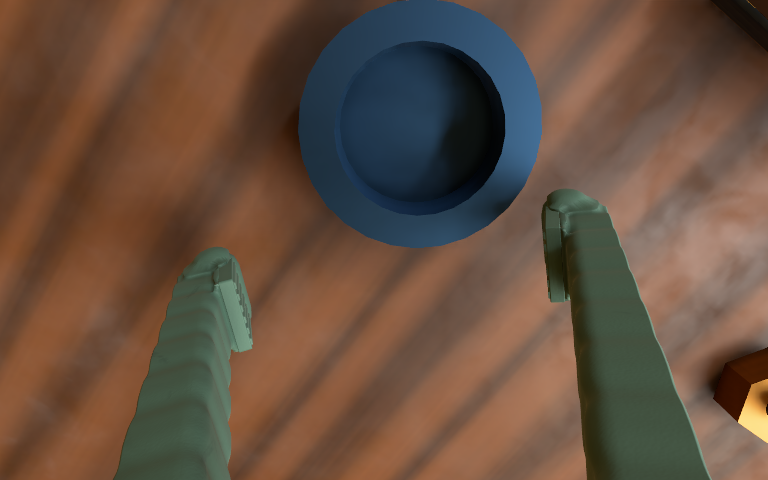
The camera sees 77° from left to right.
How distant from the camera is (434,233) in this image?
229 millimetres

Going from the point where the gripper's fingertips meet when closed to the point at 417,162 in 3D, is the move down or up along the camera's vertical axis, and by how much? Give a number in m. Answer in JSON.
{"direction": "up", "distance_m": 0.048}

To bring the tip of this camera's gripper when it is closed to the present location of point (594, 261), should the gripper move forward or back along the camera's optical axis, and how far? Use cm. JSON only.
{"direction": "back", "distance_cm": 7.9}

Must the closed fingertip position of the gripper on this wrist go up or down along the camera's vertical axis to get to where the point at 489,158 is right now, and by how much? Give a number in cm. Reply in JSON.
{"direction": "up", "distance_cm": 4.8}

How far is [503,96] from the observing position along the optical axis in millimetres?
210

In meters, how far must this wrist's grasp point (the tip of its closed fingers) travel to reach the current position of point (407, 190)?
0.039

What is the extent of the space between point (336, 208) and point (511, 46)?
103mm

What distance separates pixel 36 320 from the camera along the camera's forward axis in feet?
0.927

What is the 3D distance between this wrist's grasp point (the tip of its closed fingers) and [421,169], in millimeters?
49

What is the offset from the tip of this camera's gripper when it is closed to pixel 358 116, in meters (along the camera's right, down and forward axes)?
(-0.016, -0.070, 0.006)

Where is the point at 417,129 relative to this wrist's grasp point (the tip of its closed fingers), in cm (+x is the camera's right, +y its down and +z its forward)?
(1.3, -6.4, 0.8)

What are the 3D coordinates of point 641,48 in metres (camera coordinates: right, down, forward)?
(0.126, -0.094, 0.237)

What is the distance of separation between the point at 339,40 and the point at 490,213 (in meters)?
0.101

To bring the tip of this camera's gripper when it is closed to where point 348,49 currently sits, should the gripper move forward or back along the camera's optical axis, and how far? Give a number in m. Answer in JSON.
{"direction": "back", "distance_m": 0.029}

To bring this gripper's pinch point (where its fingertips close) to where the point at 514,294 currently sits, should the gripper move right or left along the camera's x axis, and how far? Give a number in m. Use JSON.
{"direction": "right", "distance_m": 0.071}

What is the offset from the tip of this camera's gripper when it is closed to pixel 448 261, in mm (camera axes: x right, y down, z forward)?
(32, 3, 37)

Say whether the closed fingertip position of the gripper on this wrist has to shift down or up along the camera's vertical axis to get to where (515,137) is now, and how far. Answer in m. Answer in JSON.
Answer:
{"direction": "up", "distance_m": 0.054}

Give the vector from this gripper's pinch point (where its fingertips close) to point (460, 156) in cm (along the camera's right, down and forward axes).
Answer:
(3.5, -5.1, 1.2)

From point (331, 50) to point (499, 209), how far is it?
0.103m

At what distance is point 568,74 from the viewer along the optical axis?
24.1 cm
